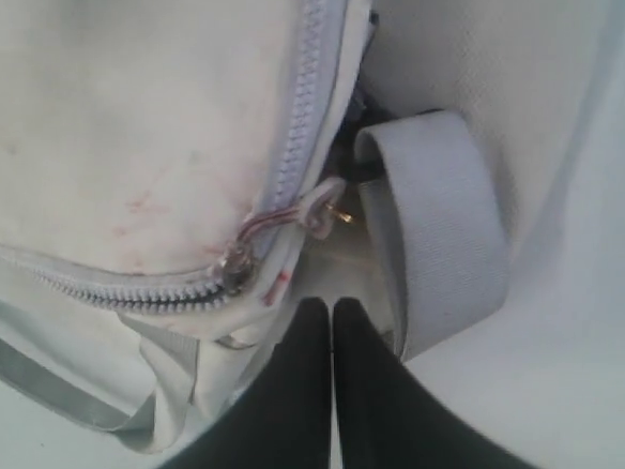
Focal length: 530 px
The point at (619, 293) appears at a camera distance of 19.5cm.
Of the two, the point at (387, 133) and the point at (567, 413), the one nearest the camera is the point at (387, 133).
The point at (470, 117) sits 19.6cm from the camera.
